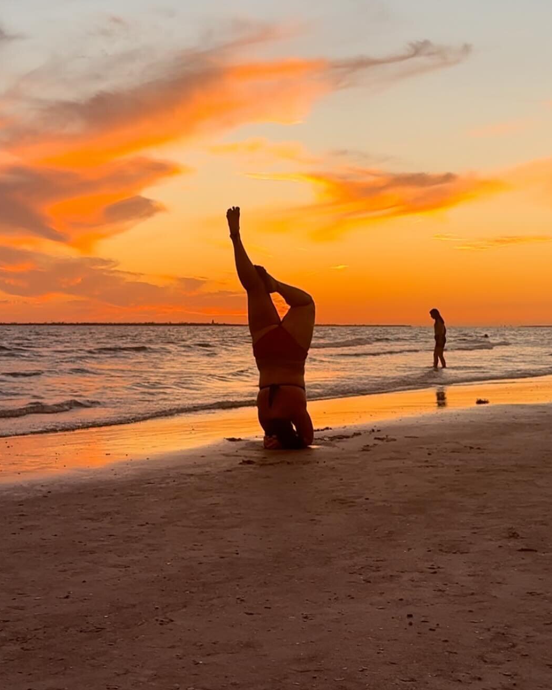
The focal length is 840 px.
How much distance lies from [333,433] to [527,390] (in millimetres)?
9680

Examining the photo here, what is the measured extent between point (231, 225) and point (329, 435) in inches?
126

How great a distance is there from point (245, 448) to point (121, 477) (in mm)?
2081

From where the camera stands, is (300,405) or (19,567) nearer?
(19,567)

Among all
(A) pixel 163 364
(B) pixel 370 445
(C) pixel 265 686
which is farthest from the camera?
(A) pixel 163 364

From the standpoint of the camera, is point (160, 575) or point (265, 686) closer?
point (265, 686)

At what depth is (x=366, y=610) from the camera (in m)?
4.15

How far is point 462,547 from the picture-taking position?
17.1 feet

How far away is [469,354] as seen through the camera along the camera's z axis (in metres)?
43.7

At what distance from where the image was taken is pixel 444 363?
3058 centimetres

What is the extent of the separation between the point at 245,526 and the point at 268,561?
0.96 meters

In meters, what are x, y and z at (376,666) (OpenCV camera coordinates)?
(0.42, 1.34, 3.49)

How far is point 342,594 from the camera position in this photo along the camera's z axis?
4.42m

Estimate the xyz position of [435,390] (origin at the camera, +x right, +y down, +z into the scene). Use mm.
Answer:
(3944, 1118, 20740)

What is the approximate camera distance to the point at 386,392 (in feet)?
67.2

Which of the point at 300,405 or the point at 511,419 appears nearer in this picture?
the point at 300,405

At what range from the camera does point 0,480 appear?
27.8 ft

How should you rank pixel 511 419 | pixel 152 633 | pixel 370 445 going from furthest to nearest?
pixel 511 419 → pixel 370 445 → pixel 152 633

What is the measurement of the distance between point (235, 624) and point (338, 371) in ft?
83.4

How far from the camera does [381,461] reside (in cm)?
866

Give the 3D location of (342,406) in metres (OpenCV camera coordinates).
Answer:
(1.34, 1.23, 16.80)

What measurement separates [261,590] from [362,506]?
2.12 m

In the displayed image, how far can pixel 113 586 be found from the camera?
184 inches
